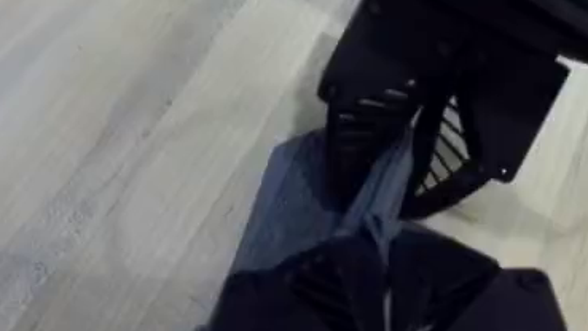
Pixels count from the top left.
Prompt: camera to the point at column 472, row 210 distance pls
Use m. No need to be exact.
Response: Close to 0.34m.

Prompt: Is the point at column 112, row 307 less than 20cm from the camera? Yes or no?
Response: No.

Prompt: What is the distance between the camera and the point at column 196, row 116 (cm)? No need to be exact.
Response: Looks like 32cm.

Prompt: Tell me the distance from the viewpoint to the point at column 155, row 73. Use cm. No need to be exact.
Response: It's about 32cm away.

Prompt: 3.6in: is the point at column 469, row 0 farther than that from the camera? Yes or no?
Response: Yes.

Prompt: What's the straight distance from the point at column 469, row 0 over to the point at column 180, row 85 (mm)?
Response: approx 172mm

